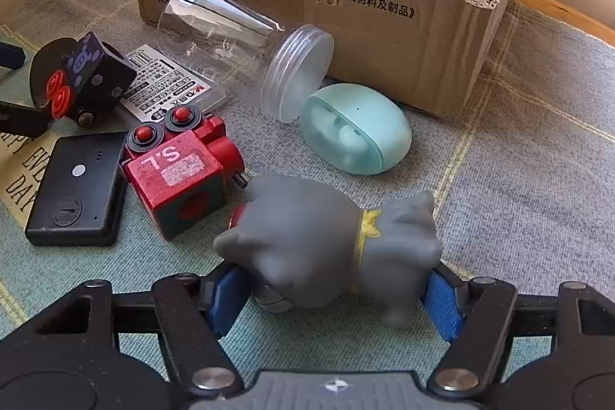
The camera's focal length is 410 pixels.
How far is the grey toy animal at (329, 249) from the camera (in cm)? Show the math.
True size ≈ 6.5 cm
Endpoints: (217, 237), (438, 262)
Apparent size = √((438 − 217)² + (262 − 237)²) = 222 px
Depth = focal length × true size / apparent size = 410 × 6.5 / 222 = 12.0 cm
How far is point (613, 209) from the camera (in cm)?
19.9
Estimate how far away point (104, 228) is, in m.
0.16
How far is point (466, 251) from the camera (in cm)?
17.9
